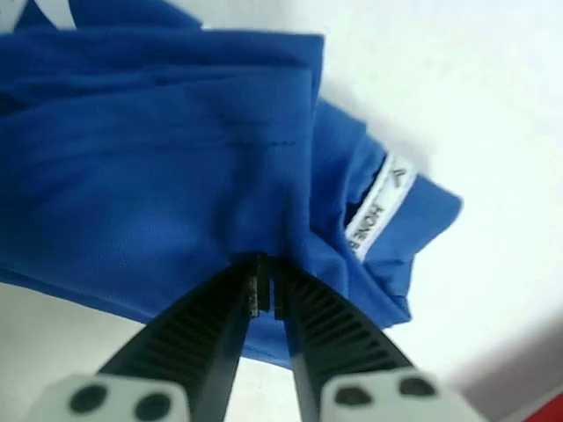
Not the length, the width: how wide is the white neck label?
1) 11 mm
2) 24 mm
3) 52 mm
1
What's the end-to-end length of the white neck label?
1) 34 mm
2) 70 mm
1
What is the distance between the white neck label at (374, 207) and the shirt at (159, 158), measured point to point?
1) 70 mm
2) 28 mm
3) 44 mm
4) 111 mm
1
